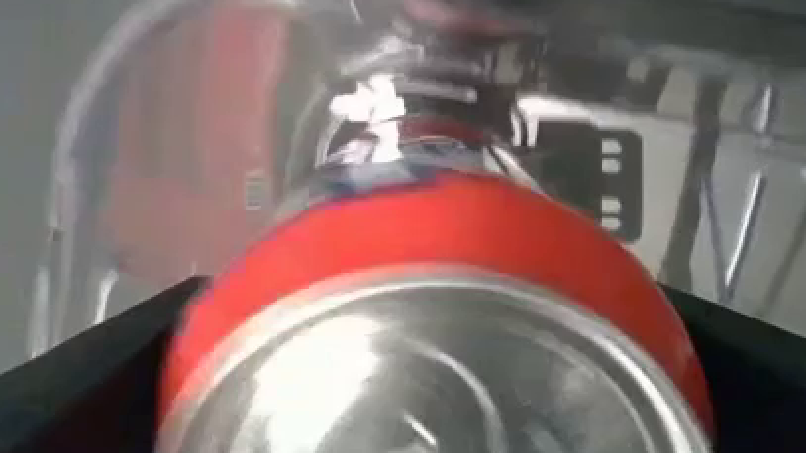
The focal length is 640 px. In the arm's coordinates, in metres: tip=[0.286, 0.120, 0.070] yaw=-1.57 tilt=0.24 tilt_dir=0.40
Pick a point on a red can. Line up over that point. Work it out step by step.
Red can: at (430, 364)
Spot straight below the gripper: (437, 303)
Gap right in the image ≈ 0.000 m
Gap up in the image ≈ 0.008 m, ignoring height (the point only appears below the landing spot because of the viewpoint)
Image right, in the arm's axes = (cos(yaw), sin(yaw)) = (cos(-1.57), sin(-1.57)) = (0.001, -1.000)
Image up, in the arm's axes = (-sin(yaw), cos(yaw)) = (1.000, 0.001)
Move = gap right × image right + gap up × image up = 0.000 × (0.001, -1.000) + 0.008 × (1.000, 0.001) = (0.008, 0.000) m
New position = tip + move = (0.286, 0.120) + (0.008, 0.000) = (0.294, 0.120) m
Distance to move = √(0.008² + 0.000²) = 0.008 m
Lined up before the move (within 0.02 m)? 0.008 < 0.02, so yes
